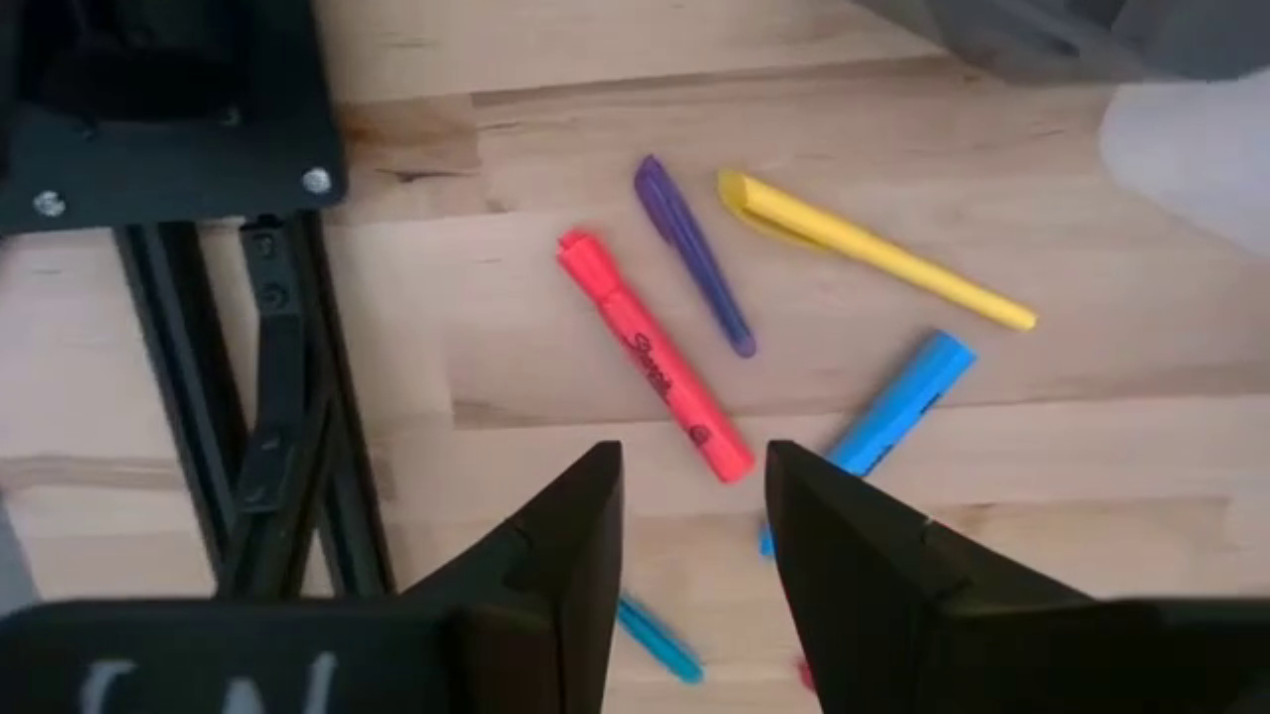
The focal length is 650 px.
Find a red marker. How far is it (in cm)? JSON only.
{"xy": [651, 356], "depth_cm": 26.4}
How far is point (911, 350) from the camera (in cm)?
26.8
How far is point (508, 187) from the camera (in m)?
0.254
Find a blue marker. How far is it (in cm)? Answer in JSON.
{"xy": [886, 413], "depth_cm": 26.0}
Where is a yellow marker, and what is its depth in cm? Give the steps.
Location: (872, 246)
Edges: (718, 184), (1030, 328)
Span in pixels = √((1030 − 718)² + (328 − 184)²) = 344 px
True span ≈ 13.9 cm
Distance from the camera = focal length × true span / span in pixels = 650 × 13.9 / 344 = 26.3 cm
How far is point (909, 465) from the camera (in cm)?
28.5
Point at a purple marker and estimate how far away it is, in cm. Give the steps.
Location: (691, 252)
Edges: (640, 165), (755, 348)
Span in pixels = √((755 − 640)² + (348 − 165)²) = 216 px
True span ≈ 8.7 cm
Distance from the camera = focal length × true span / span in pixels = 650 × 8.7 / 216 = 26.2 cm
